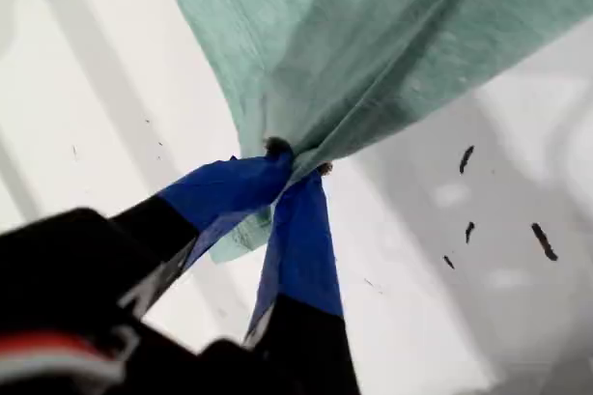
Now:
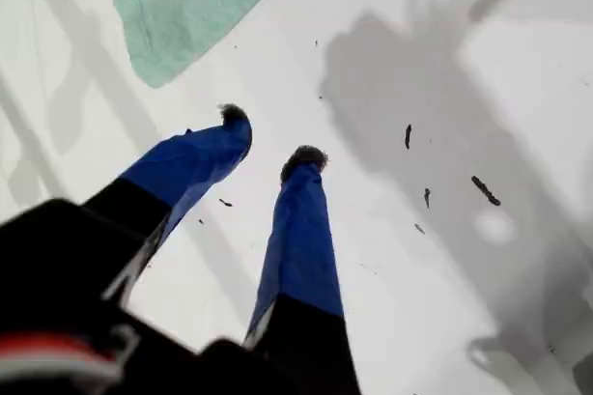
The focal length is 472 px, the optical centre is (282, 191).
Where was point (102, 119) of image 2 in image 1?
[36, 35]
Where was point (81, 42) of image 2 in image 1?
out of view
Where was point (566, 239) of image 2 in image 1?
out of view
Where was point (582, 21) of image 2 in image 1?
out of view
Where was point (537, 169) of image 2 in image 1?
out of view
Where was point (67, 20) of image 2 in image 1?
out of view
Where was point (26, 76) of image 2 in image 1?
out of view
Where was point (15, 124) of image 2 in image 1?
out of view
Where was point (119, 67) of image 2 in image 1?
out of view
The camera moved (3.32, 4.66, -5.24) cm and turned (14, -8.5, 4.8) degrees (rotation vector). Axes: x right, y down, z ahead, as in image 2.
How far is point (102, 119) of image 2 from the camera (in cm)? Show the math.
Match in image 1: (36, 35)
Lens distortion: small
Without the rotation = (36, 35) rotated by (-14, 8.5, -4.8) degrees = (121, 177)
Shift in y = 177 - 119 = 58 px
Pixels from centre = 177 - 191 = -14 px
Depth = (focal length × move down - pixels from centre × move ahead) / shift = (472 × 4.66 - (-14) × (-5.24)) / 58 = (2199.52 - 73.36) / 58 = 2126.16 / 58 = 36.7 cm
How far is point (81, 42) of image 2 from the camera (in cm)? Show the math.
Match in image 1: out of view, so can't triangulate
Depth by eye ≈ 34.9 cm
